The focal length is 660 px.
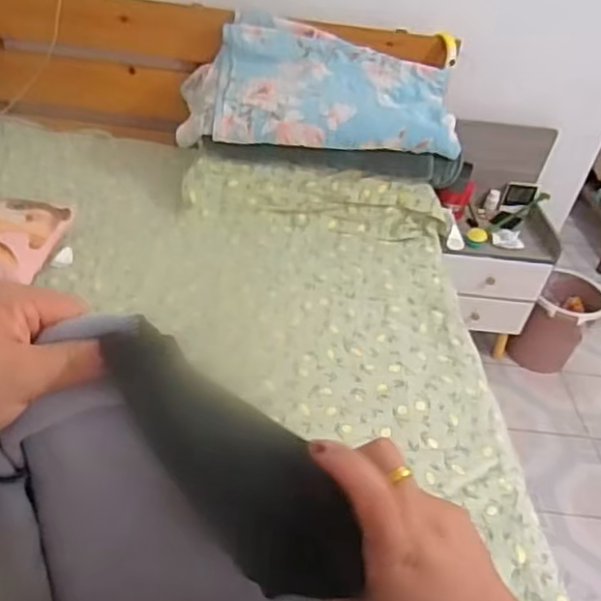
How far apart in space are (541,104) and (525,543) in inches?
53.80

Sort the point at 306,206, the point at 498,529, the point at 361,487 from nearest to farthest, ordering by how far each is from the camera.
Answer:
the point at 361,487 < the point at 498,529 < the point at 306,206

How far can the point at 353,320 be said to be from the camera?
4.789 ft

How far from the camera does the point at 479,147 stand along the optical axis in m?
2.09

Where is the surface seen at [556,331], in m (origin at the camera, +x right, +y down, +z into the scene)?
(0.767, 0.100, 2.085)

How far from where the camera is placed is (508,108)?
6.600ft

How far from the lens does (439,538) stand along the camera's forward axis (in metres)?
0.35

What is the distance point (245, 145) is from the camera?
1641mm

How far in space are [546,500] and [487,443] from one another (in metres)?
0.71

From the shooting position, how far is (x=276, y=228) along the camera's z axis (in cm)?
166.9

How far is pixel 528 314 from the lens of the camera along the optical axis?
2054mm

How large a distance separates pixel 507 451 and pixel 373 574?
985 mm

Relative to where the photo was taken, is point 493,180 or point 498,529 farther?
point 493,180

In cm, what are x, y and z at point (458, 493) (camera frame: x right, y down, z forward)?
(26.4, 33.1, 113.6)

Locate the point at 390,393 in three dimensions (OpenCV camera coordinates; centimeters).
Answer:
(16.9, 18.3, 129.0)

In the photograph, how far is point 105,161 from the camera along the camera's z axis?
5.983 feet

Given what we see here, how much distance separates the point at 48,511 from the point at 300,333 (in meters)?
1.03

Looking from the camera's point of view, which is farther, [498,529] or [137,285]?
[137,285]

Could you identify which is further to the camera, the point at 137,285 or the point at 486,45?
the point at 486,45

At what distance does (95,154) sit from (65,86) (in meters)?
0.21

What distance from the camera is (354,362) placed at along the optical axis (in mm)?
1343

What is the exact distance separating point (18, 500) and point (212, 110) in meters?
1.41

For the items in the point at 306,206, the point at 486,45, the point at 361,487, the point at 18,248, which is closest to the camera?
the point at 361,487
